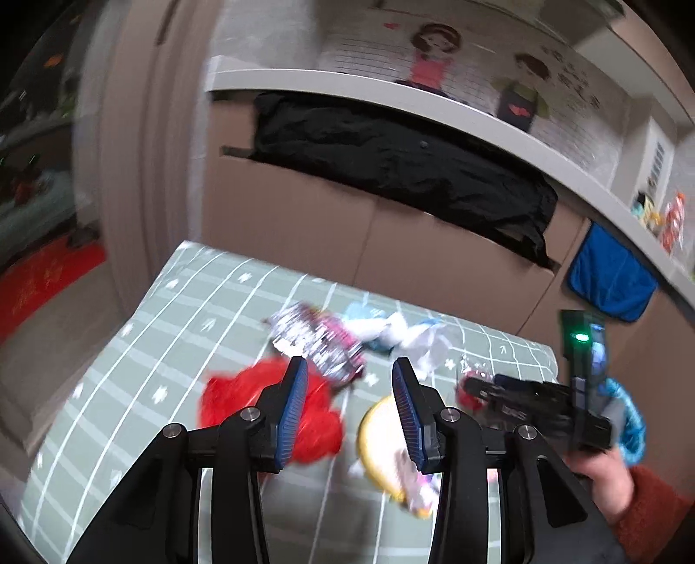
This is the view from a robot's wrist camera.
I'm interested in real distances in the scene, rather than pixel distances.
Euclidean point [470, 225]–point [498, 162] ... 15 cm
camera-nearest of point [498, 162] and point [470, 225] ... point [498, 162]
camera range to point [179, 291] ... 29 cm
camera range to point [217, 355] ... 24 cm
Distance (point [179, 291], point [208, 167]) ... 50 cm
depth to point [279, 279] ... 36 cm
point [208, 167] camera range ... 61 cm
